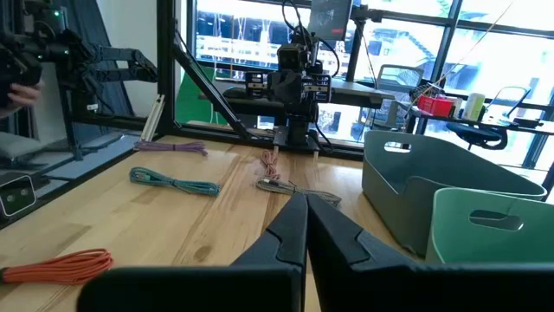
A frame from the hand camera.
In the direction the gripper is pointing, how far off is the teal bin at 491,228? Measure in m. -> 0.189 m
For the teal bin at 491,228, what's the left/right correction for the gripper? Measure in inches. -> Right by 9.5 in
